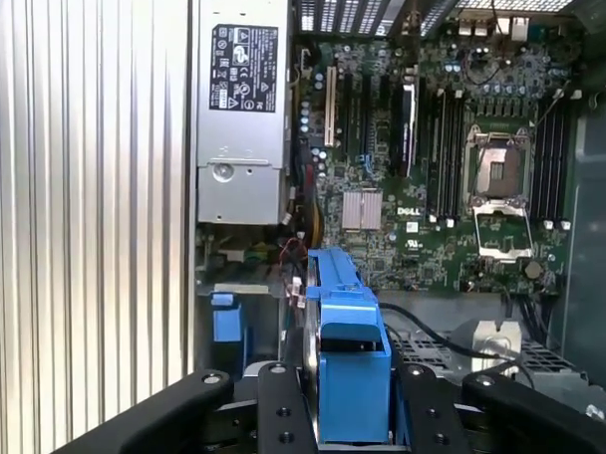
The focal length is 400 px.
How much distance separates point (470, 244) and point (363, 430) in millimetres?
388

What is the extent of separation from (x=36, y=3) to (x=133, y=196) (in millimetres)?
244

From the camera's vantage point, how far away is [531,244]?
451 millimetres

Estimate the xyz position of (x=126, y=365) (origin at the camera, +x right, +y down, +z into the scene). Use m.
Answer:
(-0.216, 0.170, 0.481)

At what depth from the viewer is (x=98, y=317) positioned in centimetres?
47.6

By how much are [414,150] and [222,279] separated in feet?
0.697

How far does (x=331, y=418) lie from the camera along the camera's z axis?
107 millimetres

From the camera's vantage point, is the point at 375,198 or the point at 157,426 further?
the point at 375,198

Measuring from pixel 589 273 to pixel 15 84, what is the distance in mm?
680

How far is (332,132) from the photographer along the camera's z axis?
1.403ft

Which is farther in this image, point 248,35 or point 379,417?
point 248,35

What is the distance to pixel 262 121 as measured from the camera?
0.299 metres

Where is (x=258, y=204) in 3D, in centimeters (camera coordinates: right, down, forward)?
(-3.4, -1.7, 30.4)

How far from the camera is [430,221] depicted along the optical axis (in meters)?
0.434

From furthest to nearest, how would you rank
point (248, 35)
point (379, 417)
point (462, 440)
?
point (248, 35)
point (379, 417)
point (462, 440)

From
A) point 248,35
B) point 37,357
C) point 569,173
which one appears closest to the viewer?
point 248,35

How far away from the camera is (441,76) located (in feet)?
1.421

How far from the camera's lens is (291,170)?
40.7cm

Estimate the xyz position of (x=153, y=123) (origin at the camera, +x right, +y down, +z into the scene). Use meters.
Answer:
(-0.174, -0.121, 0.462)

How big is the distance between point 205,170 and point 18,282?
33.4cm

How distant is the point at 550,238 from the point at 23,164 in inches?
24.49

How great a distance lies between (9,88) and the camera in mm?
456
